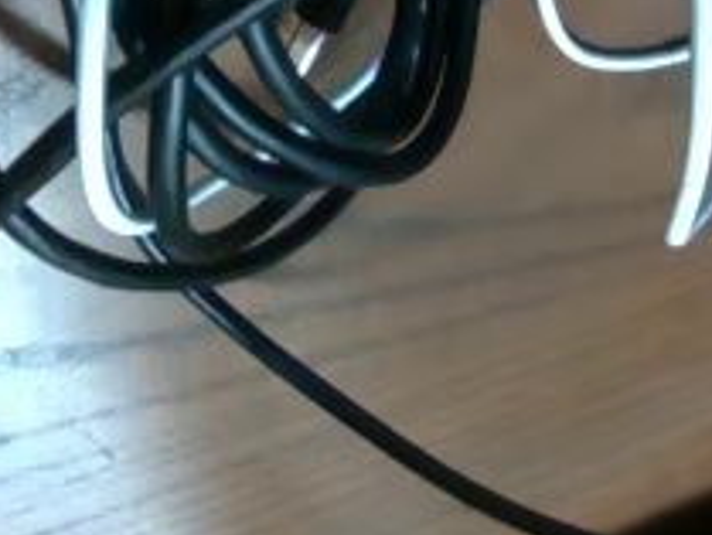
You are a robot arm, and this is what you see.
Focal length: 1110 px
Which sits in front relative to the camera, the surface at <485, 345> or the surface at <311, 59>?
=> The surface at <311, 59>
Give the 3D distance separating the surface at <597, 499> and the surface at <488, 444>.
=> ~56 mm
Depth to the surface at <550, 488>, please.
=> ~308 mm
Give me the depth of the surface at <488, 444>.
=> ~284 mm
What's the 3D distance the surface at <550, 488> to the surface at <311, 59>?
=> ~159 mm
